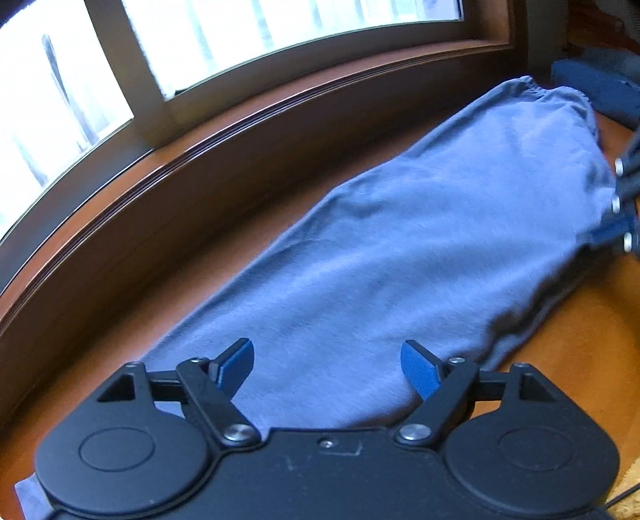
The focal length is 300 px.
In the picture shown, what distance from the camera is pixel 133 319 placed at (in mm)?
263

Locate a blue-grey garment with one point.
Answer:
(400, 248)

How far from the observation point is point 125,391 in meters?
0.077

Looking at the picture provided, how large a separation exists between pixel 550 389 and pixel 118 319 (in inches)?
13.91

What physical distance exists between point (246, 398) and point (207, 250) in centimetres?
17.9

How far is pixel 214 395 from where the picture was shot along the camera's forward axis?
0.073 metres

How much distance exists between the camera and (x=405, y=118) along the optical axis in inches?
15.22

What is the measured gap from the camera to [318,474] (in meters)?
0.046

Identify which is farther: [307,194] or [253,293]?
[307,194]

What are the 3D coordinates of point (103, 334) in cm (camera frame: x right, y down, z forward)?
(-24.0, 7.0, 26.0)

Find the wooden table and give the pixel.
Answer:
[579, 320]

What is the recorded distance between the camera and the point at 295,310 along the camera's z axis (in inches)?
8.14

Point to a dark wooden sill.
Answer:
(279, 132)

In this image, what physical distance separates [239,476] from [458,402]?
5.7 cm

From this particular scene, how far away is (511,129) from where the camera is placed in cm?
28.4

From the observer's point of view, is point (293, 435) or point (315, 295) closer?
point (293, 435)

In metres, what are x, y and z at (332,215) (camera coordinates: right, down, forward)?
(0.008, -0.047, 0.259)

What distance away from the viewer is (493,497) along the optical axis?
36 millimetres

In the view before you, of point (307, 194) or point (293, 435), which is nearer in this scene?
point (293, 435)

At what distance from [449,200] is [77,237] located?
351mm
